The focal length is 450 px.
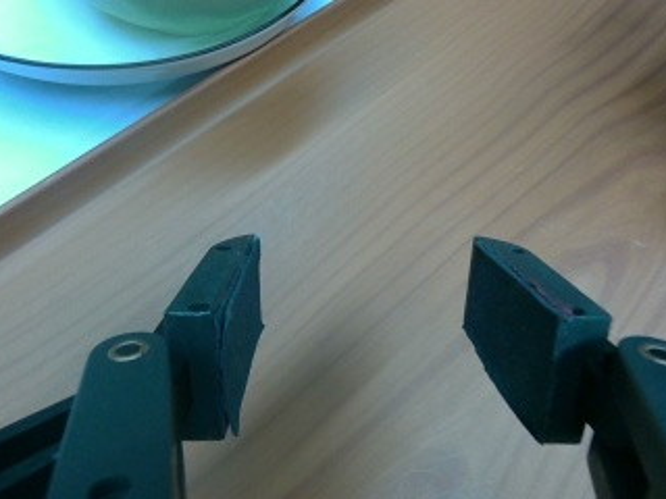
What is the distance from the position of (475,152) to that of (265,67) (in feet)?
0.29

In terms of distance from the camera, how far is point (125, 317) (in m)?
0.14

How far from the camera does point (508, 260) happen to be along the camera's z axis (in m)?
0.09

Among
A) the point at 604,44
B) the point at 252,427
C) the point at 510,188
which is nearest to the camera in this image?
the point at 252,427

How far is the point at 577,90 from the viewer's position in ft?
0.65

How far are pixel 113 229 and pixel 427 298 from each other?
4.15 inches

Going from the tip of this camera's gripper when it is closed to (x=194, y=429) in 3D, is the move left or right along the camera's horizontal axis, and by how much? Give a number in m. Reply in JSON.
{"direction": "left", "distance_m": 0.029}

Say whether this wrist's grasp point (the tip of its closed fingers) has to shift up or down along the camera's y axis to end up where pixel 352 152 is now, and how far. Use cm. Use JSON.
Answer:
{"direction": "up", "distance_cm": 4.4}

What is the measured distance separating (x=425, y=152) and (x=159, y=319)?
0.11 m

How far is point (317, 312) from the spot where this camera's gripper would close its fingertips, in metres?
0.04

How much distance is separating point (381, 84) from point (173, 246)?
10.5 cm

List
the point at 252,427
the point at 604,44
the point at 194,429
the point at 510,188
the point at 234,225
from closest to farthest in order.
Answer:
the point at 194,429, the point at 252,427, the point at 234,225, the point at 510,188, the point at 604,44

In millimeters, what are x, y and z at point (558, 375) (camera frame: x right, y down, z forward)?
(36, 20, 73)

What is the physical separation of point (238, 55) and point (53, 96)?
0.07 m

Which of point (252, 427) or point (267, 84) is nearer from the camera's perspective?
point (252, 427)

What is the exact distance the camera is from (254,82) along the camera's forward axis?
171 millimetres

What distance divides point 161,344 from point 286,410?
73 mm

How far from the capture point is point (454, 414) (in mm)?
138

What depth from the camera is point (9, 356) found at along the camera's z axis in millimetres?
126

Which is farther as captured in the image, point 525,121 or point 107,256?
point 525,121

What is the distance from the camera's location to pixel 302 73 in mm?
180

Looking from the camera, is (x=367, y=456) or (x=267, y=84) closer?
(x=367, y=456)

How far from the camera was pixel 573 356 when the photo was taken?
7.2 centimetres

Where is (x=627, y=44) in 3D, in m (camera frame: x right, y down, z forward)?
(0.137, -0.096, 0.213)

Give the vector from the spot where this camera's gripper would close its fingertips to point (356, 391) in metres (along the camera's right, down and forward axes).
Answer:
(0.001, 0.035, 0.023)

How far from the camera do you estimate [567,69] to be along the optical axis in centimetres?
20.1

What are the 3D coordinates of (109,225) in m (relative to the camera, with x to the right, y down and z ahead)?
(-0.073, -0.008, 0.145)
